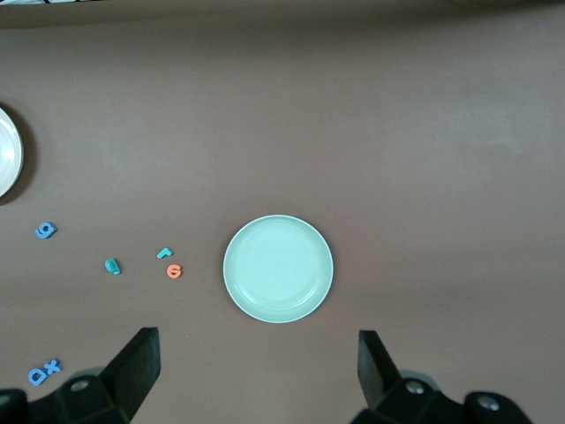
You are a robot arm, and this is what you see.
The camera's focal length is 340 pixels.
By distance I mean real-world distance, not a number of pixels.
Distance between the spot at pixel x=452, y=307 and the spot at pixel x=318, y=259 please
27.4 cm
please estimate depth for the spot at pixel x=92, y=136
I'd say 62.4 cm.
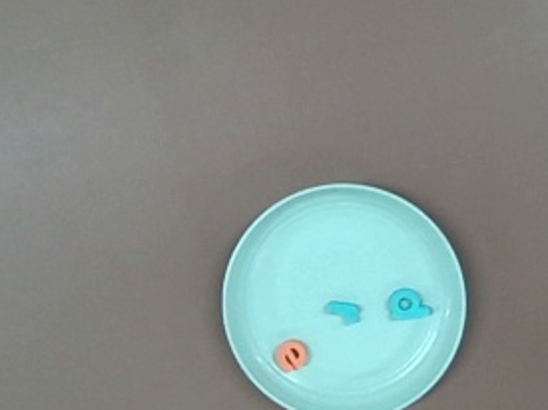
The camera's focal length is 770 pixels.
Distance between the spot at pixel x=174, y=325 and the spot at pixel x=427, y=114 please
27.9 cm
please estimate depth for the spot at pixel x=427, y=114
I'd say 62.8 cm.
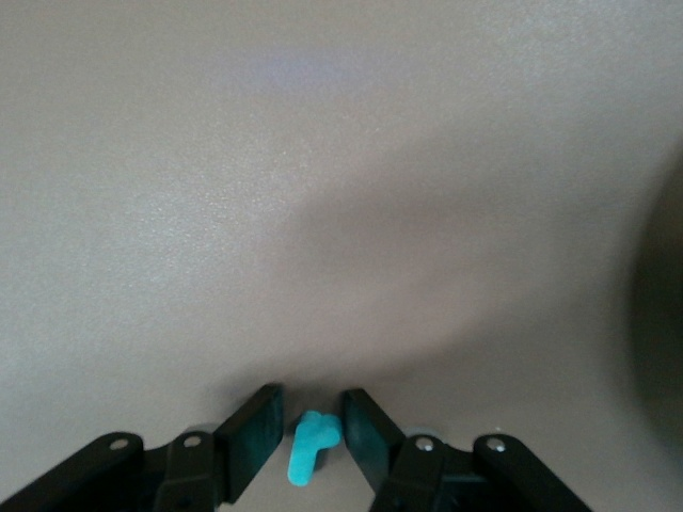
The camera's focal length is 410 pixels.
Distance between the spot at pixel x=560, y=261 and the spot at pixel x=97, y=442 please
14.9 cm
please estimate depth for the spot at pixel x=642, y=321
I'd say 14.0 cm.
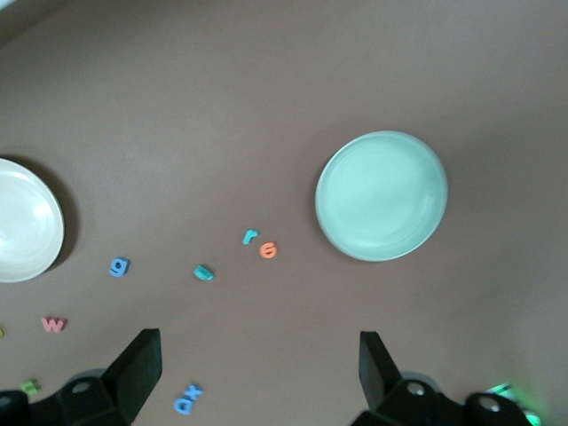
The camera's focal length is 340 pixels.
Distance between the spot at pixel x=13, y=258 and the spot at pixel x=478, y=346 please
80.6 cm
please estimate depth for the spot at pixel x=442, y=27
I'd say 49.5 cm.
